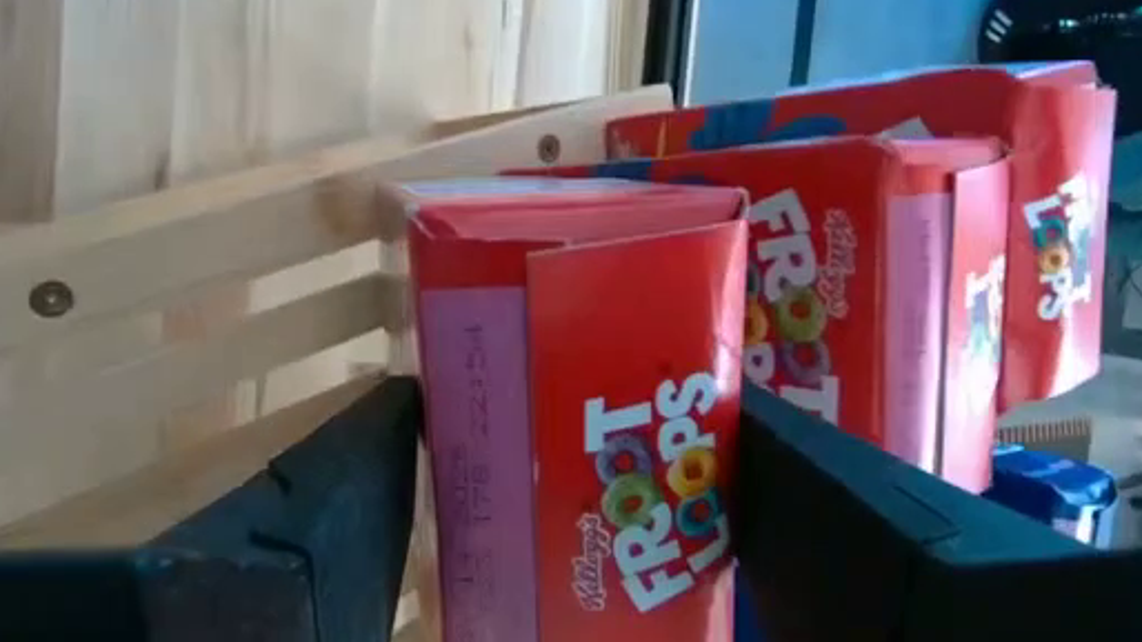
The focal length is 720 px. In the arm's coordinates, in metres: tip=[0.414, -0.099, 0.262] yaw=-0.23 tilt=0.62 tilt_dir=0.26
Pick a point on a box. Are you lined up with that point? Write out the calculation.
Box: pixel (576, 274)
Where the gripper would land if lowered straight down: (575, 405)
Offset right in the picture ≈ -0.015 m
Offset up in the picture ≈ 0.021 m
Picture right, in the arm's axes = (cos(yaw), sin(yaw)) = (cos(-0.23), sin(-0.23)) = (0.974, -0.228)
Picture up, in the arm's axes = (-sin(yaw), cos(yaw)) = (0.228, 0.974)
Move = offset right * picture right + offset up * picture up = -0.015 * (0.974, -0.228) + 0.021 * (0.228, 0.974) = (-0.010, 0.024) m
Goal = tip + move = (0.414, -0.099) + (-0.010, 0.024) = (0.404, -0.075) m
Length of the move = sqrt((-0.010)^2 + 0.024^2) = 0.026 m
Lined up (within 0.02 m)? 0.026 >= 0.02, so no
